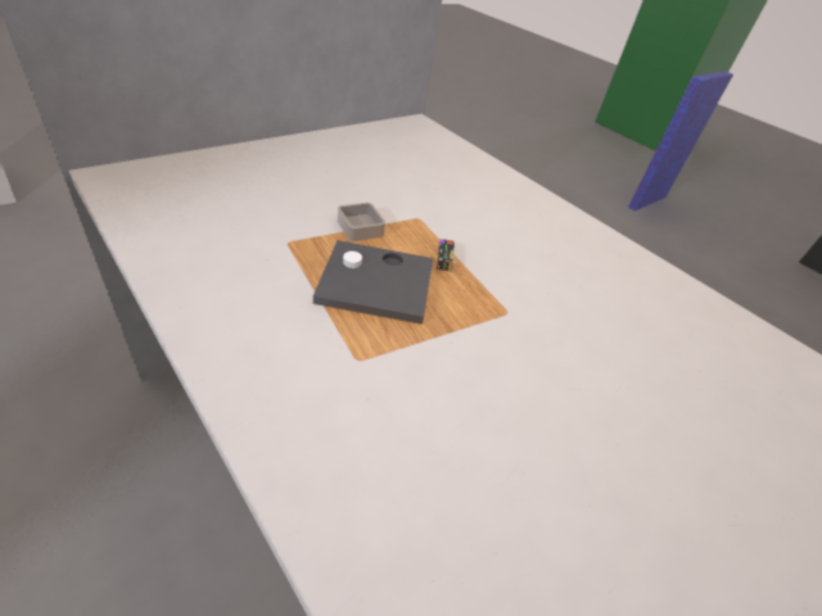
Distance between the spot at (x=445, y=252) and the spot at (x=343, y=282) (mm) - 195 mm
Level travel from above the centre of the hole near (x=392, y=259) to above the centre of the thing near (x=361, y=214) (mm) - 125 mm
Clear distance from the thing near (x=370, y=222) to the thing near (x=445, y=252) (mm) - 102 mm
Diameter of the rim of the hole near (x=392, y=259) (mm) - 35 mm
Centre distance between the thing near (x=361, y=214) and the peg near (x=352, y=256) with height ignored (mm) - 129 mm
